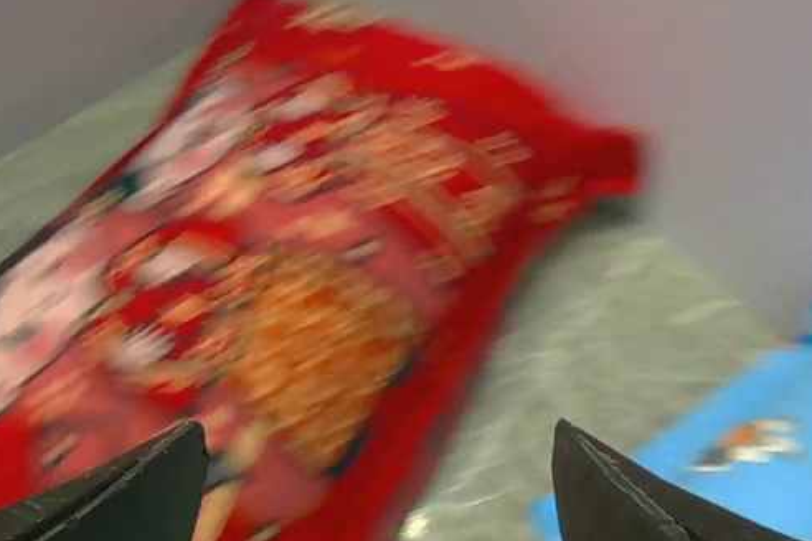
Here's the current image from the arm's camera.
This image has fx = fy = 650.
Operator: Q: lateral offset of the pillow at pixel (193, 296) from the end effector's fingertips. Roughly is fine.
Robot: It comes to 12 cm left.
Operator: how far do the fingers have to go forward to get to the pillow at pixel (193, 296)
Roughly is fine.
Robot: It's 21 cm.
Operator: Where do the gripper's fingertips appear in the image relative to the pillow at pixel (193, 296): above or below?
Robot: In the image, the gripper's fingertips are below the pillow at pixel (193, 296).
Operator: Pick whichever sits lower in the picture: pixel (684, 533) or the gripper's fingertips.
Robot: Pixel (684, 533) is lower in the picture.
